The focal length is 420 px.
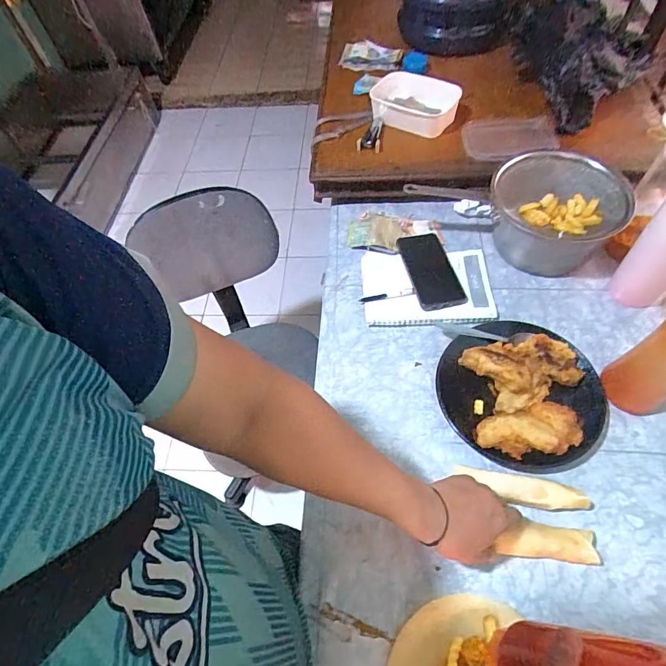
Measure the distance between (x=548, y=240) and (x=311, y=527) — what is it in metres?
0.579

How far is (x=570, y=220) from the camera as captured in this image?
69.5 cm

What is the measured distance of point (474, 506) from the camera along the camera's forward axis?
17.61 inches

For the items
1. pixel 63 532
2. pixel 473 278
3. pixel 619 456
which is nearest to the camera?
pixel 63 532

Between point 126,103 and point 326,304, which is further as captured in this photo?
point 126,103

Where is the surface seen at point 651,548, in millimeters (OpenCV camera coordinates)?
(376, 255, 498)

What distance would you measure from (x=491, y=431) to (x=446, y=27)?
2.798ft

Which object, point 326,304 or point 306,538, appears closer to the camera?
point 306,538

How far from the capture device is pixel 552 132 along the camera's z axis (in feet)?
2.538

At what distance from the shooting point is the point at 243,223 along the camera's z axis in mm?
990

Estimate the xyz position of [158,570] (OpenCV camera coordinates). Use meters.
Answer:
(-0.098, 0.134, 0.237)

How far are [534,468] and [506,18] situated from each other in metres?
0.948

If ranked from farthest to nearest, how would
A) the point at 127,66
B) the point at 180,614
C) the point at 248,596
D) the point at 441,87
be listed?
the point at 127,66 > the point at 441,87 > the point at 248,596 > the point at 180,614

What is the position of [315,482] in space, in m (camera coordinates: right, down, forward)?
(-0.016, 0.134, 0.378)

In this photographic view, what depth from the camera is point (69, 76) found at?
2.212 metres

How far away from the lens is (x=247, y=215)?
0.978 meters

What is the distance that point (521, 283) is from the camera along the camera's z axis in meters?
0.716

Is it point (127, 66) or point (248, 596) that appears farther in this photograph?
point (127, 66)

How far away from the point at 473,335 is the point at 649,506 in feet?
0.992

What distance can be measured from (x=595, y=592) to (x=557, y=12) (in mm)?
994

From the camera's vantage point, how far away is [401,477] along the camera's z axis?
0.411 m

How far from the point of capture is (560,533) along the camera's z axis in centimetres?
49.0

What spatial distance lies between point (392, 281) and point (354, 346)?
0.136m
